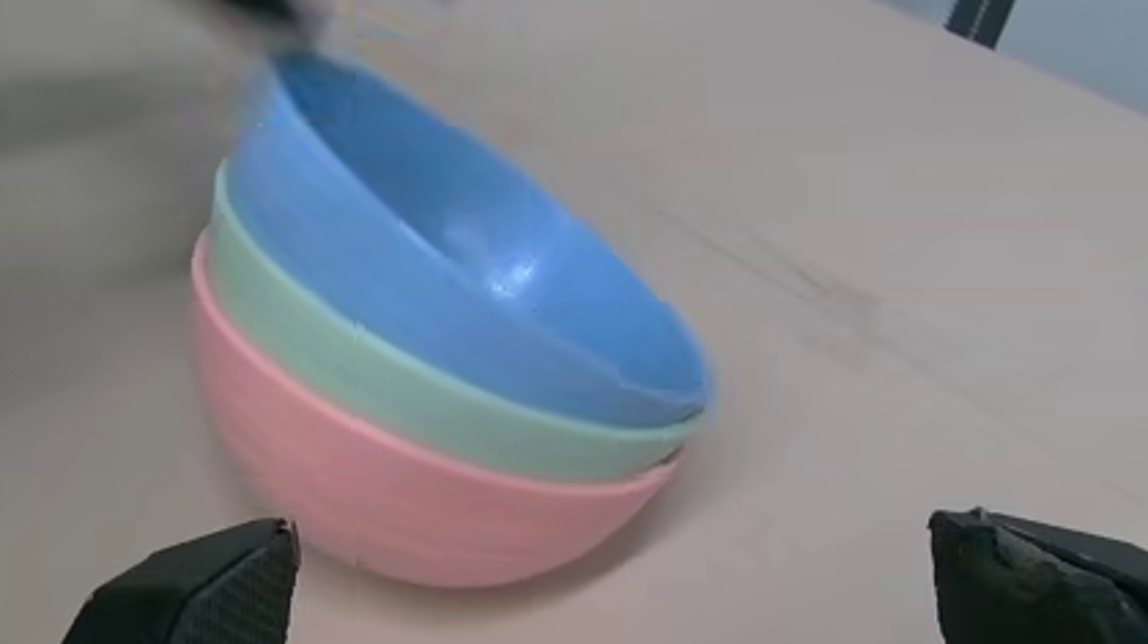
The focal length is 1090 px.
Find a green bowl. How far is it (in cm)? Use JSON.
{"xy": [357, 371], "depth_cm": 23.2}
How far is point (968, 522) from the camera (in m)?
0.096
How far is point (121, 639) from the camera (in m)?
0.072
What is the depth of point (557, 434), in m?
0.237
